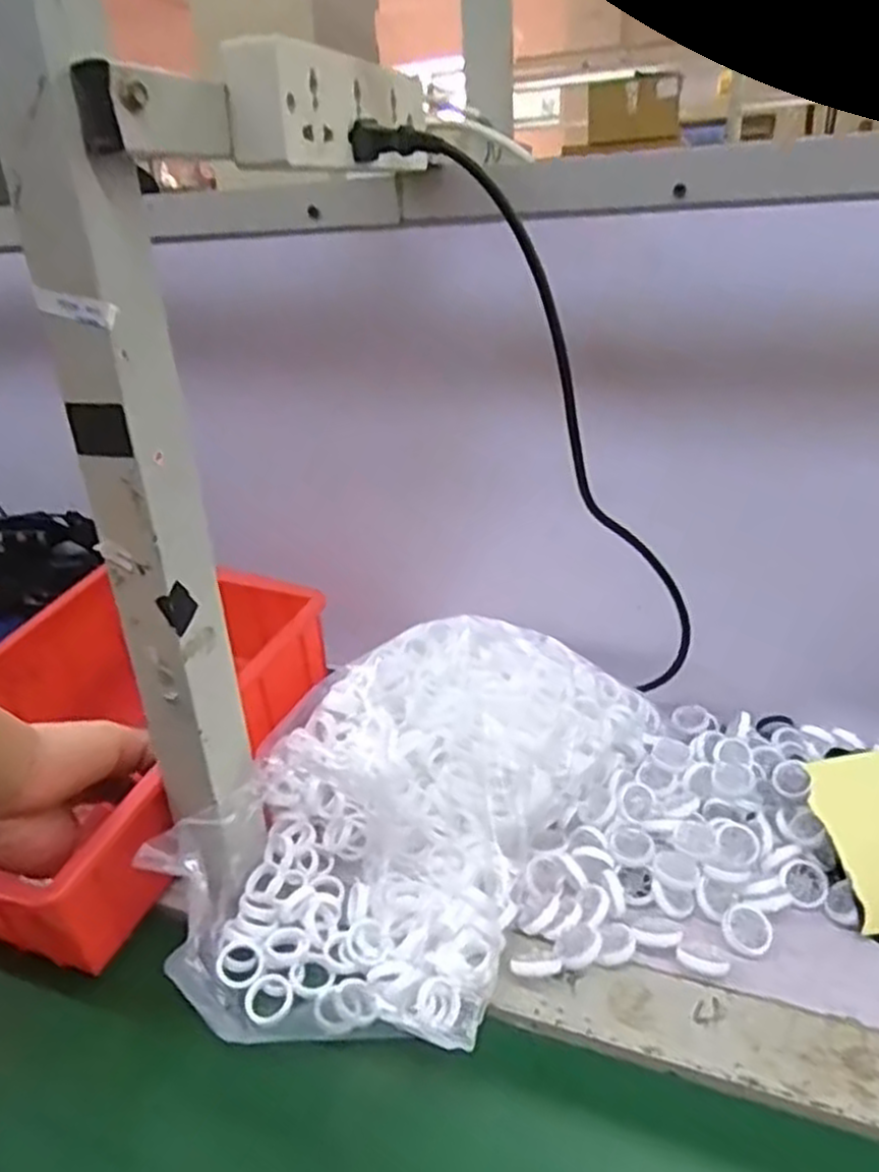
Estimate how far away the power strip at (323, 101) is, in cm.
41.3
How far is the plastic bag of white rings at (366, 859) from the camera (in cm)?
49.3
